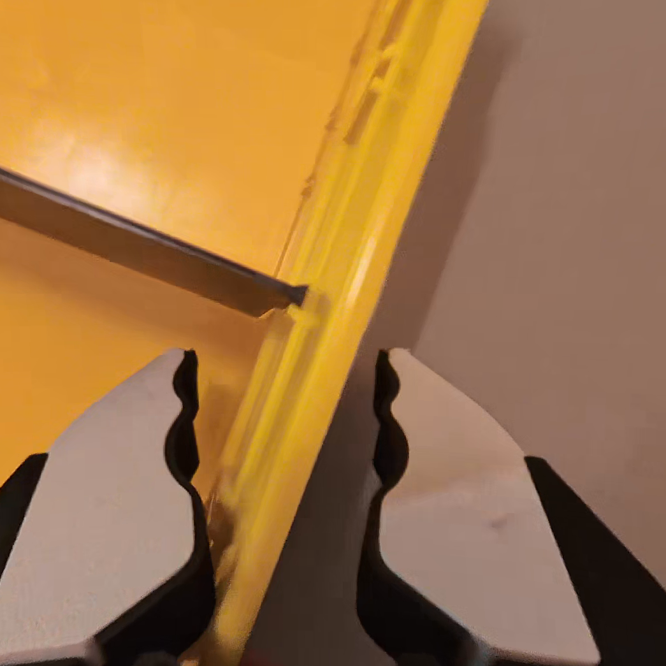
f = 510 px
Q1. Between point <650, 507> and point <193, 629>, which is further from where the shot was taken?
A1. point <650, 507>

Q2. What's the range from the camera to point <407, 475>? Use centimetres. Number only.
A2. 8.7

Q3. Depth reading at point <601, 533>? Use centimetres. Number only.
A3. 7.9

Q4. Point <422, 508> — depth? Use centimetres. Number only.
A4. 8.1

Q5. Depth of point <378, 497> from the viewer? Use centimetres. Number only.
A5. 8.2

